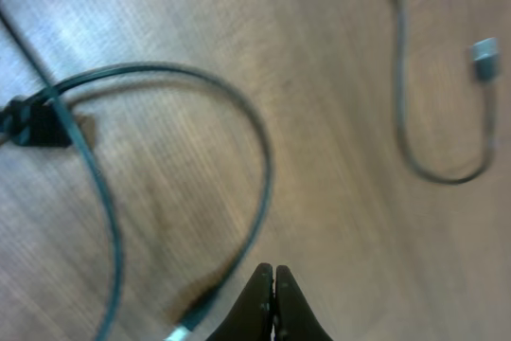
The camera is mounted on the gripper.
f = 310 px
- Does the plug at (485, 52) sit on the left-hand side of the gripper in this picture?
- Nope
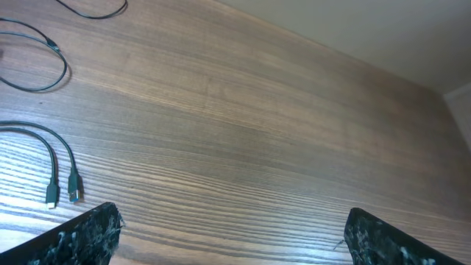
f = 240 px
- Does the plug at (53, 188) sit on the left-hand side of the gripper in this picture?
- Yep
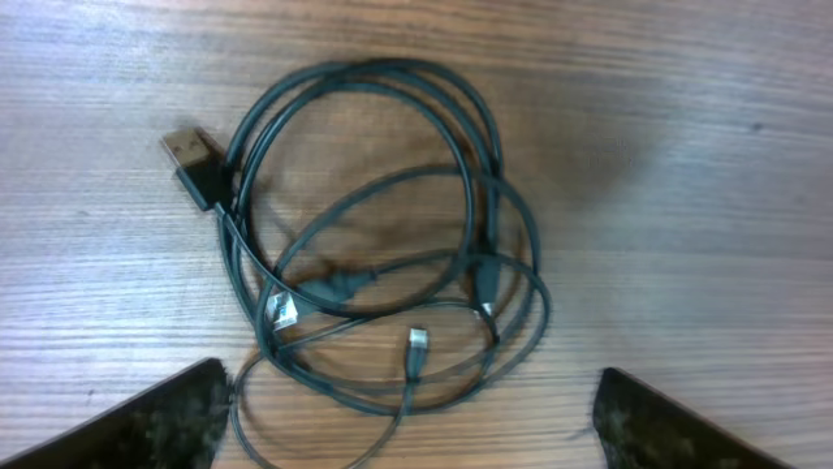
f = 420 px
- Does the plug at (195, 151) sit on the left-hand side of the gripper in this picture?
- Yep
